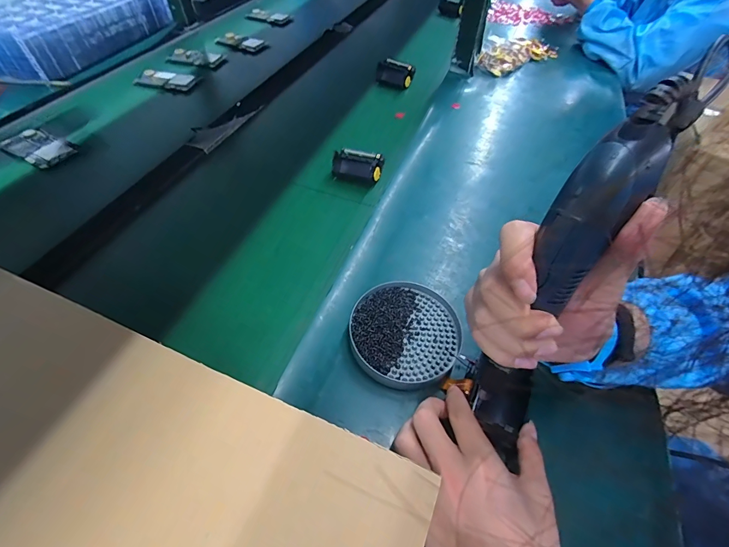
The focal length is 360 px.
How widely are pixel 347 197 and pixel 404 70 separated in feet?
1.25

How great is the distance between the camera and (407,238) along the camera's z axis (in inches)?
18.64

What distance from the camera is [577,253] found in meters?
0.20

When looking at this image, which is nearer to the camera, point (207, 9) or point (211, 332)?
point (211, 332)

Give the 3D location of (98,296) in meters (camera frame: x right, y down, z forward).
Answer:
(-0.331, 0.028, 0.449)

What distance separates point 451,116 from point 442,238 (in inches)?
12.50

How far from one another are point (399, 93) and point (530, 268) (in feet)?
2.12

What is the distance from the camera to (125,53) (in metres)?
0.85

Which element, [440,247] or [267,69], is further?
[267,69]

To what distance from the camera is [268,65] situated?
2.897 ft

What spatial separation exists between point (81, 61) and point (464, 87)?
0.79m

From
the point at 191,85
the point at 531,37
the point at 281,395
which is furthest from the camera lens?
the point at 531,37

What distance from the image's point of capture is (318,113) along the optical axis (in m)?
0.74

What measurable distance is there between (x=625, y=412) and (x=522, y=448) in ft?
0.45

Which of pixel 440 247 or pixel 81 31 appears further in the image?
pixel 81 31

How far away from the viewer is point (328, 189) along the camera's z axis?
53.9 centimetres

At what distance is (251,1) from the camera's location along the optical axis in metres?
1.04

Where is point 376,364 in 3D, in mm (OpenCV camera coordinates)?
(12, 88, 347)

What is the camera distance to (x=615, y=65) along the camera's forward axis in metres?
0.82

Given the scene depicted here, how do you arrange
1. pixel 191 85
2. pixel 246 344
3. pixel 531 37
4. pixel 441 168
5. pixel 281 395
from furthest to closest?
pixel 531 37 → pixel 191 85 → pixel 441 168 → pixel 246 344 → pixel 281 395

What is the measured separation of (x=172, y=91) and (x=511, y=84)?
2.290ft

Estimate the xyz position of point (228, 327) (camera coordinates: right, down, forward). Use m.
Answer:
(-0.158, 0.062, 0.418)

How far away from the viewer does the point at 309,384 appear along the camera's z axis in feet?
1.14
